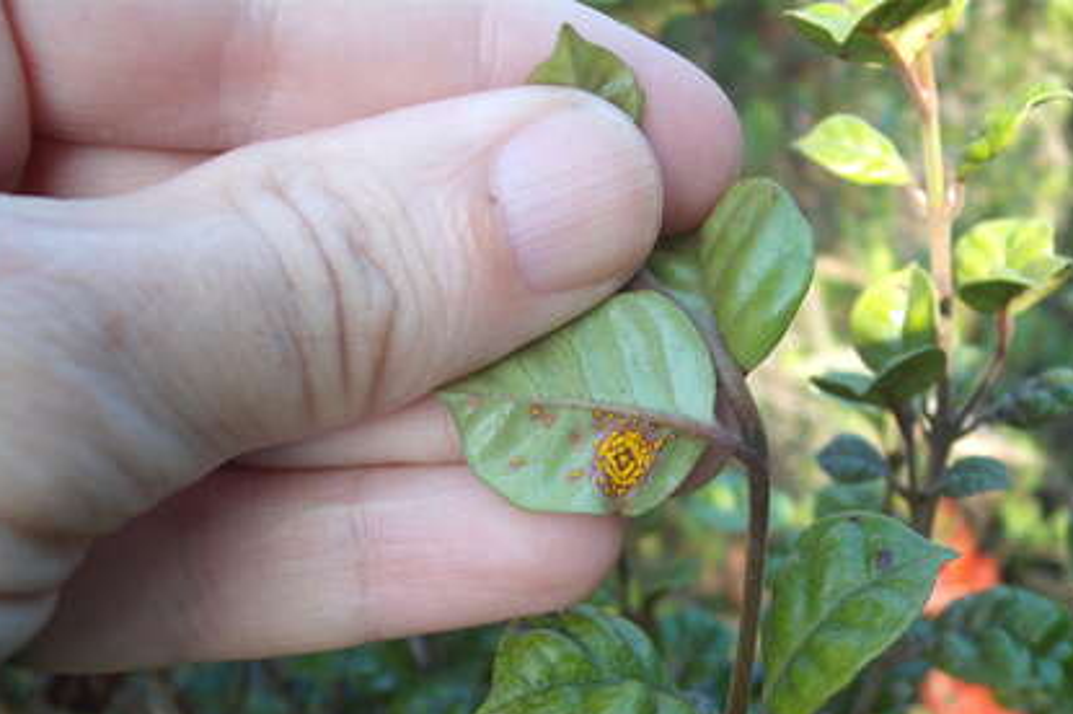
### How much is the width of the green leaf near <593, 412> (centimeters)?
about 1.8 cm

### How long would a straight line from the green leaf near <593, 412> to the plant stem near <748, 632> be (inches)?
about 1.0 in

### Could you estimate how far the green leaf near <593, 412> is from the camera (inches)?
about 6.8 in

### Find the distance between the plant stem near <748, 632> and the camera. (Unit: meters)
about 0.168 m

